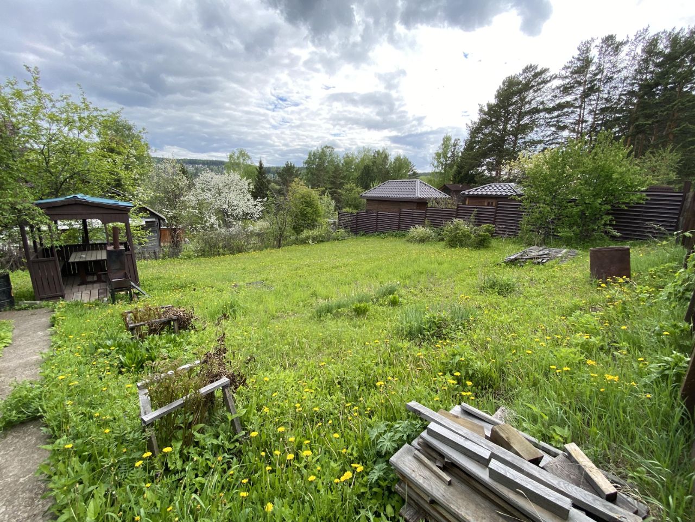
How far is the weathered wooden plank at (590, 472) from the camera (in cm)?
143.7
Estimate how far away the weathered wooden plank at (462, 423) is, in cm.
190.6
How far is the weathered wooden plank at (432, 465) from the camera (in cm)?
162.3
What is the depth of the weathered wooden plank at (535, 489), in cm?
128.7
